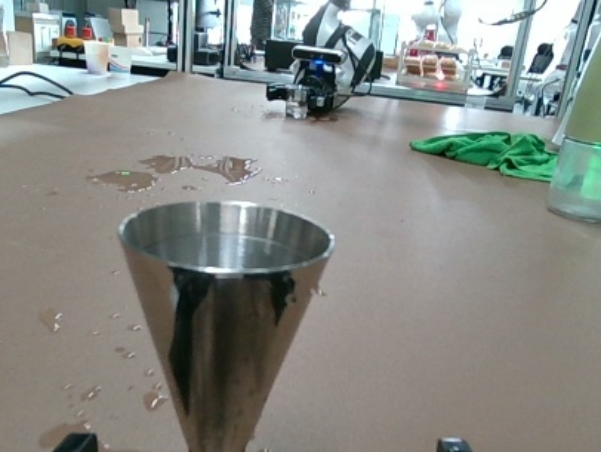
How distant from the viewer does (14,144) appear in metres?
0.690

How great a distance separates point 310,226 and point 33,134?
724 millimetres

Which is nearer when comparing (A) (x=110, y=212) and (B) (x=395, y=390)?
(B) (x=395, y=390)

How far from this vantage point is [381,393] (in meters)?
0.278

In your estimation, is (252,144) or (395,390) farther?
(252,144)

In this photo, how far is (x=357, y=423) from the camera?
254mm

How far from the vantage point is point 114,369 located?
0.894ft

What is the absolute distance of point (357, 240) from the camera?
488mm

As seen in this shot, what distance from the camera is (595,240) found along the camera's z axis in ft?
1.837

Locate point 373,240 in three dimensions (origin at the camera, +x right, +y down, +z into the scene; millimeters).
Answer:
(63, 13, 493)

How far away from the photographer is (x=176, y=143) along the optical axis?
0.800 metres

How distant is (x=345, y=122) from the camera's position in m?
1.169

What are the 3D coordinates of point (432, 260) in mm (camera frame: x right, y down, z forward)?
(107, 28, 463)

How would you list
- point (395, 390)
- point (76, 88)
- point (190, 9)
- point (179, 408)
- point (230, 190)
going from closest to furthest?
point (179, 408) < point (395, 390) < point (230, 190) < point (76, 88) < point (190, 9)

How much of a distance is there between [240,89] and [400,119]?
471 mm

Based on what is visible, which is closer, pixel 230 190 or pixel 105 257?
pixel 105 257

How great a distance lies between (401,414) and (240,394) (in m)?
0.157

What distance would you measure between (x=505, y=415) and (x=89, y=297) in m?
0.241

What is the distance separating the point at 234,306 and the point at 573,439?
0.711ft

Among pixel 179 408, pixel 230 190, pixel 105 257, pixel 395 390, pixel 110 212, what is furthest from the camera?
pixel 230 190

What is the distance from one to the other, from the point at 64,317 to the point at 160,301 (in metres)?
0.227

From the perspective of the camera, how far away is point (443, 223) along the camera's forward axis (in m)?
0.569

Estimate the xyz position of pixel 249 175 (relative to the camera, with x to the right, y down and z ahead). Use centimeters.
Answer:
(-5.9, -5.8, 66.6)
